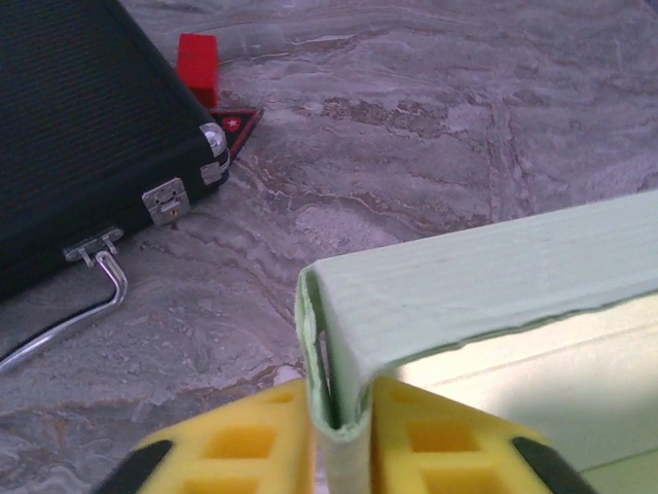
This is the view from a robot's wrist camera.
The metal handle @ (118, 283) is how far from the camera? Answer in cm. Return JSON.
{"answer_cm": 25.4}
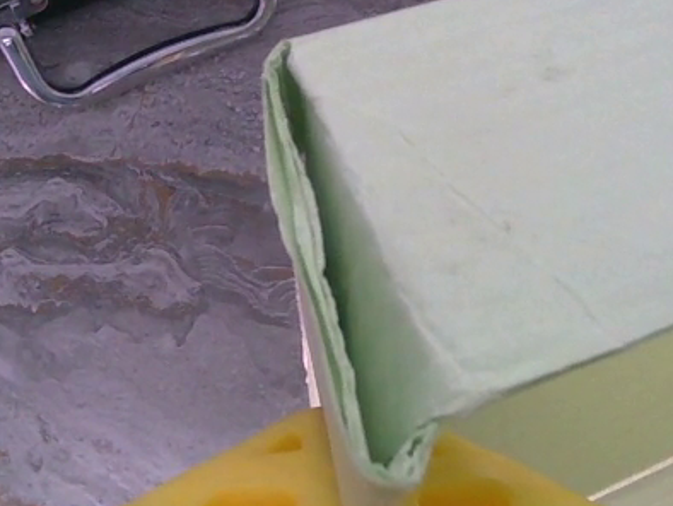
The paper box @ (608, 134) is how far from the camera? Answer in cm. Return JSON.
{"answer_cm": 7.3}
